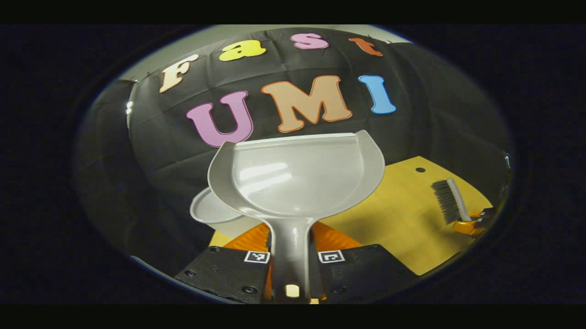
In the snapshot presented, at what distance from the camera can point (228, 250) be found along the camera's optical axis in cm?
6.8

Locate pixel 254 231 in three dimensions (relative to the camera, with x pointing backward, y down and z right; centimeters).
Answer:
(-10.6, 6.2, -3.2)

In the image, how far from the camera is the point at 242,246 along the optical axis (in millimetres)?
84

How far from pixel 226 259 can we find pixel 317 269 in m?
0.050

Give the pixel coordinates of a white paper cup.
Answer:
(208, 212)

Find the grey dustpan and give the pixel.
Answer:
[297,178]

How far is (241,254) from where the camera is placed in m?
0.067

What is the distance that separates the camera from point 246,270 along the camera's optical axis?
0.170 feet

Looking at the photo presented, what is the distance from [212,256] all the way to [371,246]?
97 millimetres

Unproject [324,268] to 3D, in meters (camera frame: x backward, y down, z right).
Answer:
(-0.054, 0.059, 0.016)

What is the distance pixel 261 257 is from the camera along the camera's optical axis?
0.066 m

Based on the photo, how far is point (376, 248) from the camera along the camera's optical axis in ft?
0.212

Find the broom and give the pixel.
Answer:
(451, 201)

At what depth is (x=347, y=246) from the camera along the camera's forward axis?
0.082 meters

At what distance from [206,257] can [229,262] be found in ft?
0.047

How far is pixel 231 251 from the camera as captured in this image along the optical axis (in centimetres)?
6.9
